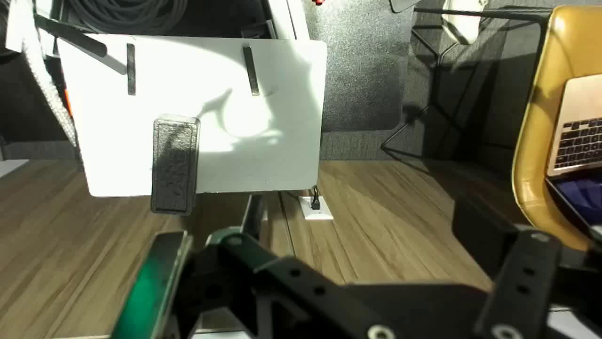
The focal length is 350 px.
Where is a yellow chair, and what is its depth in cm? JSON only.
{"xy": [531, 155], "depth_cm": 71.5}
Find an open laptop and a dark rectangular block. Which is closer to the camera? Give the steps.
Open laptop: at (578, 126), depth ~ 69.9 cm
Dark rectangular block: at (175, 165), depth ~ 42.6 cm
Depths: 42.6 < 69.9
Closer to the camera: dark rectangular block
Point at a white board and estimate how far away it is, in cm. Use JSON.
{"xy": [281, 165], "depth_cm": 46.2}
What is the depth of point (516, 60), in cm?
120.8
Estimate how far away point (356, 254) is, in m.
0.81
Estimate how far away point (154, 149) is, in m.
0.42
